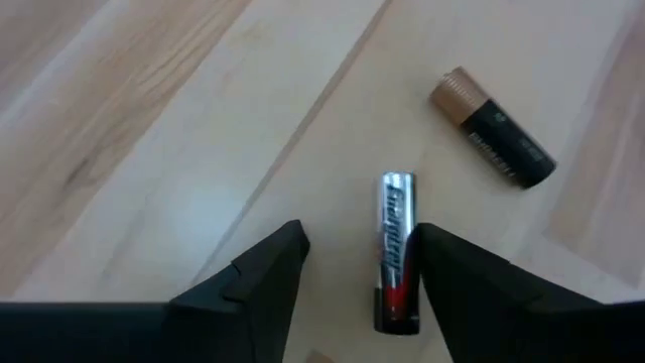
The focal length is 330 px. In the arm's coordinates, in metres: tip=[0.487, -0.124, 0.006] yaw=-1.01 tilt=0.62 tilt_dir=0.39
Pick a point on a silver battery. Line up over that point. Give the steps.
Silver battery: at (394, 247)
Going straight down, the gripper lands at: (356, 241)
Error right in the image: about 0.009 m
Error up in the image: about -0.003 m
Image right, in the arm's axes = (cos(yaw), sin(yaw)) = (cos(-1.01), sin(-1.01)) = (0.532, -0.847)
Image up, in the arm's axes = (-sin(yaw), cos(yaw)) = (0.847, 0.532)
Move = error right * image right + error up * image up = 0.009 * (0.532, -0.847) + (-0.003) * (0.847, 0.532) = (0.002, -0.009) m
Target = tip + move = (0.487, -0.124) + (0.002, -0.009) = (0.489, -0.133) m
Length of the move = sqrt(0.002^2 + (-0.009)^2) = 0.009 m
Already lined up (within 0.02 m)? 0.009 < 0.02, so yes
